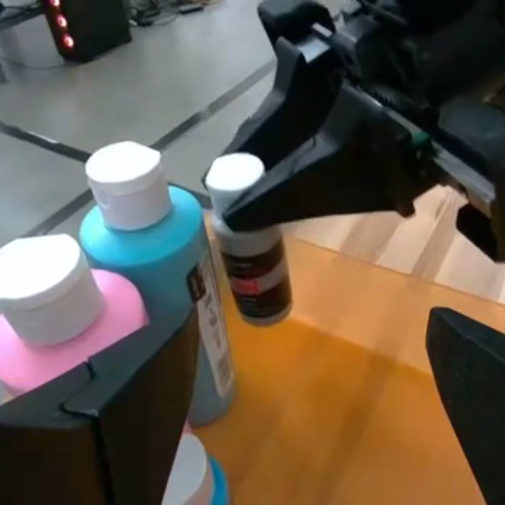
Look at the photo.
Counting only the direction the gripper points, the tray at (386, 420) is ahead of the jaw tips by 11.4 centimetres.
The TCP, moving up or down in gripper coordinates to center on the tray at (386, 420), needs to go 12.0 centimetres down.
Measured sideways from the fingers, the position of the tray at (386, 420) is 5.3 centimetres to the right.
